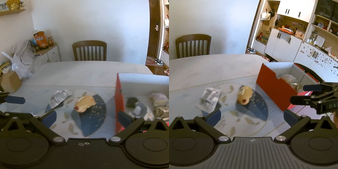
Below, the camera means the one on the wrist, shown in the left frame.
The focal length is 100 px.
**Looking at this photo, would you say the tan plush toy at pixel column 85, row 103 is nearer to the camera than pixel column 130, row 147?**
no

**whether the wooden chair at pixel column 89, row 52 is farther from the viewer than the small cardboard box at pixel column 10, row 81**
yes

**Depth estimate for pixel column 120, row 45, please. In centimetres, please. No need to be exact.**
about 117 cm

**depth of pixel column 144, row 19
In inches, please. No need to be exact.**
about 34 in

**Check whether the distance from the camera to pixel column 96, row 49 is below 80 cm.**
no

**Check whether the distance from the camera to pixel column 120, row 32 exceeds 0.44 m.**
yes

